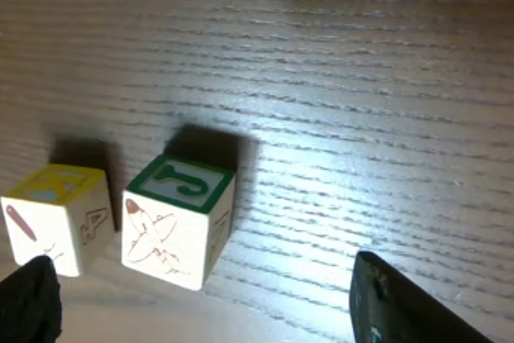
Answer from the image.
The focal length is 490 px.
Q: How far in front of the end effector tip, along its axis, is the whitish block at (57, 211)?
A: 69 mm
Q: What's the lateral misalignment of the whitish block at (57, 211) relative to the jaws?
A: 48 mm to the left
